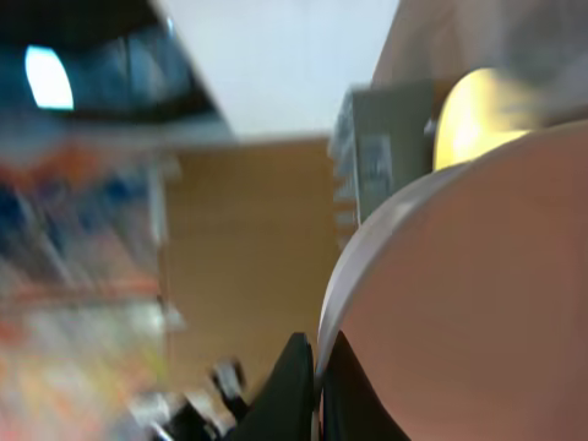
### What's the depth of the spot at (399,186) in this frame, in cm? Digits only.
47.6

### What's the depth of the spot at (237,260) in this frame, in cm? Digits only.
116.8

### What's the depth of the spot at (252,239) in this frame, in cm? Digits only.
116.4

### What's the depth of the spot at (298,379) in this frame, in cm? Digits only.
6.9

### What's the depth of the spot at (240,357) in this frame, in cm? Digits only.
116.3

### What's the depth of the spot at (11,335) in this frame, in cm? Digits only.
127.3

